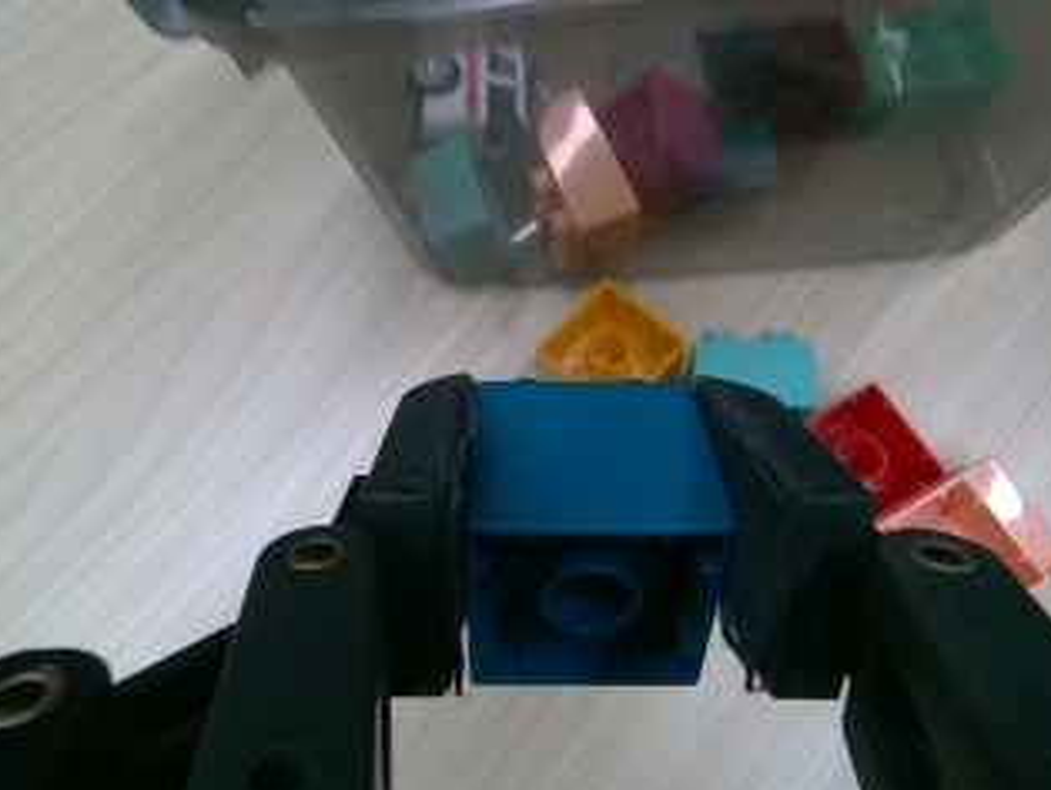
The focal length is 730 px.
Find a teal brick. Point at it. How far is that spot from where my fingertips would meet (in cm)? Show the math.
Where the fingertips would meet: at (583, 450), depth ~ 11.4 cm
Teal brick: at (761, 363), depth ~ 19.4 cm
Forward = object depth - fingertip depth = 19.4 - 11.4 = 8.0 cm
Right of the fingertips ~ 5.5 cm
Down from the fingertips ~ -1.8 cm
Total distance = sqrt(forward**2 + right**2 + down**2) = sqrt(8.0**2 + 5.5**2 + (-1.8)**2) = 9.9 cm
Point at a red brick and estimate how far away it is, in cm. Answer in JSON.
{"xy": [871, 440], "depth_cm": 19.4}
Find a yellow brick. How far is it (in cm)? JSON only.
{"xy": [614, 336], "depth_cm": 21.4}
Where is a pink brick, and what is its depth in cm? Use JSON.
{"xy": [985, 513], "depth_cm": 18.5}
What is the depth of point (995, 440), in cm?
21.2
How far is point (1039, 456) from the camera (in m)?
0.21
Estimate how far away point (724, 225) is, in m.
0.20
